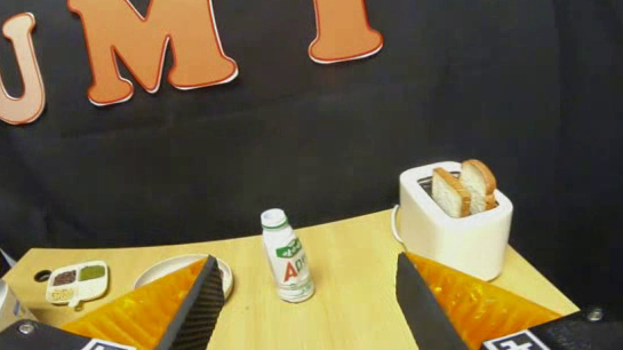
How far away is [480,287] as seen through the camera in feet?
0.386

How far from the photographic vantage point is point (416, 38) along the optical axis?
677 mm

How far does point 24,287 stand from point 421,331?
90.9 cm

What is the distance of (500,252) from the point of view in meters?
0.459

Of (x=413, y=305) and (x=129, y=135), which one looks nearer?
(x=413, y=305)

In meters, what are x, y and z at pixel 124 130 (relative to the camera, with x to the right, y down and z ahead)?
(-0.400, -0.091, 0.705)

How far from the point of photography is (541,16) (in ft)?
2.235

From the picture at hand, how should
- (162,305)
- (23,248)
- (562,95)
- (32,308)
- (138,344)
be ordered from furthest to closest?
(23,248)
(562,95)
(32,308)
(162,305)
(138,344)

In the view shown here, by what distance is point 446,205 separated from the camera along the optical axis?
0.480 m

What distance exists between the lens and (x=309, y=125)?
73.1cm

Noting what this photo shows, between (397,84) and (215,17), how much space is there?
15.61 inches

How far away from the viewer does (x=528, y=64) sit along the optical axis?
2.376 ft

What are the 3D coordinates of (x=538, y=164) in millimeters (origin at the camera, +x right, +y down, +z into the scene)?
(596, -1, 832)

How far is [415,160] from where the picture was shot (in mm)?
804

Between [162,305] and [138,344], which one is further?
[162,305]

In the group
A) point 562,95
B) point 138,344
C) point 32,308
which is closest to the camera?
point 138,344

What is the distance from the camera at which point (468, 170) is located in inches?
18.80

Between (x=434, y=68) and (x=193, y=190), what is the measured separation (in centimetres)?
60.4

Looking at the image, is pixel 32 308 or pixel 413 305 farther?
pixel 32 308

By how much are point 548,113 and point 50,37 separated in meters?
1.202

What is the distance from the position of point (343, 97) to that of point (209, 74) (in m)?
0.271

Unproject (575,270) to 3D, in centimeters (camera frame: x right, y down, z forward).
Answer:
(70.5, 34.3, 77.6)

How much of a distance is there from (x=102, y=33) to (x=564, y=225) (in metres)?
1.219
